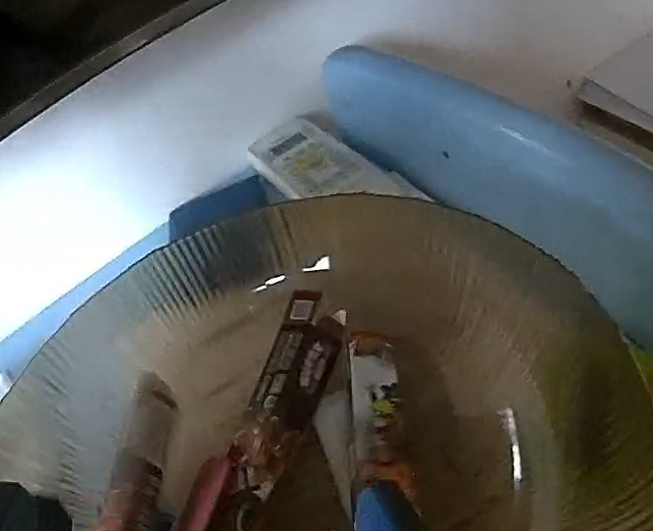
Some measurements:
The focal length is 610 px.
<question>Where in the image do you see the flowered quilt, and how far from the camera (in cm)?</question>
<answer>I don't see a flowered quilt.</answer>
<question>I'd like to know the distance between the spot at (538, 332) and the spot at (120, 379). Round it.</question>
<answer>19 centimeters</answer>
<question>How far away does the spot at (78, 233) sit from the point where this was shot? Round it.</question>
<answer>40 centimeters</answer>
